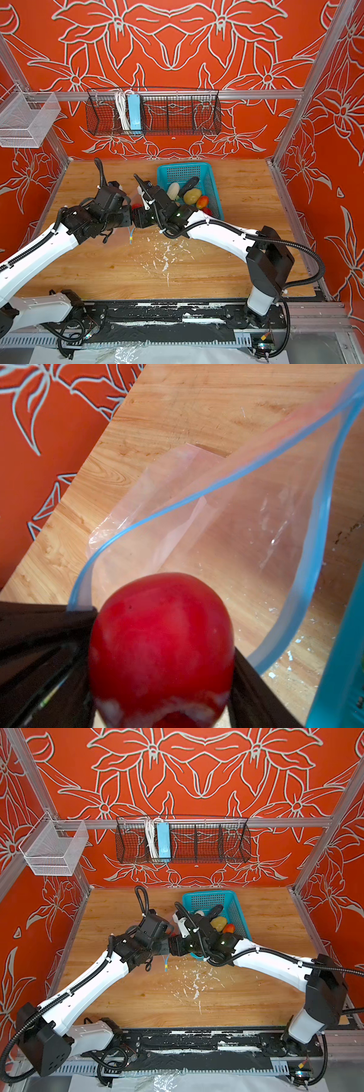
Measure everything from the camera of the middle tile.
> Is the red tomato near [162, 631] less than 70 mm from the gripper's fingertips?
yes
